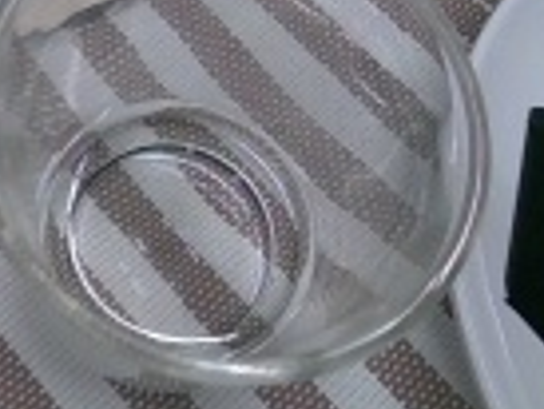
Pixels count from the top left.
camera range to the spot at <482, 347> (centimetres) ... 18.9
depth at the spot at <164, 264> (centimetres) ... 19.8
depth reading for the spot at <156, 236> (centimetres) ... 20.0
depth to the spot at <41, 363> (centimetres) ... 18.5
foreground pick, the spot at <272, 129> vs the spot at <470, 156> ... spot at <470, 156>
